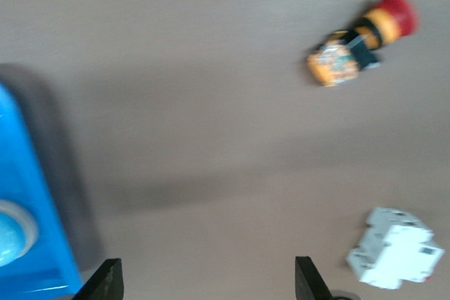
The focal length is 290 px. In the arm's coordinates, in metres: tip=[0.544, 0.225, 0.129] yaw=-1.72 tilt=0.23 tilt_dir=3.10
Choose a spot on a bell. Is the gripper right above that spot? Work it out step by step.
Bell: pixel (1, 235)
Going straight down, the gripper lands at: (212, 172)
Error right in the image ~ -0.191 m
Error up in the image ~ -0.043 m
Image right, in the arm's axes = (cos(yaw), sin(yaw)) = (cos(-1.72), sin(-1.72)) = (-0.149, -0.989)
Image up, in the arm's axes = (-sin(yaw), cos(yaw)) = (0.989, -0.149)
Move = error right * image right + error up * image up = -0.191 * (-0.149, -0.989) + (-0.043) * (0.989, -0.149) = (-0.014, 0.195) m
Target = tip + move = (0.544, 0.225) + (-0.014, 0.195) = (0.530, 0.420) m
Length of the move = sqrt((-0.014)**2 + 0.195**2) = 0.196 m
Lined up (within 0.02 m)? 0.196 >= 0.02, so no
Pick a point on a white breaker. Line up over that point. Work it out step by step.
White breaker: pixel (395, 247)
Going straight down, the gripper lands at: (212, 172)
Error right in the image ~ 0.182 m
Error up in the image ~ -0.075 m
Image right, in the arm's axes = (cos(yaw), sin(yaw)) = (cos(-1.72), sin(-1.72)) = (-0.149, -0.989)
Image up, in the arm's axes = (-sin(yaw), cos(yaw)) = (0.989, -0.149)
Move = error right * image right + error up * image up = 0.182 * (-0.149, -0.989) + (-0.075) * (0.989, -0.149) = (-0.101, -0.169) m
Target = tip + move = (0.544, 0.225) + (-0.101, -0.169) = (0.443, 0.056) m
Length of the move = sqrt((-0.101)**2 + (-0.169)**2) = 0.197 m
Lined up already (within 0.02 m)? 0.197 >= 0.02, so no
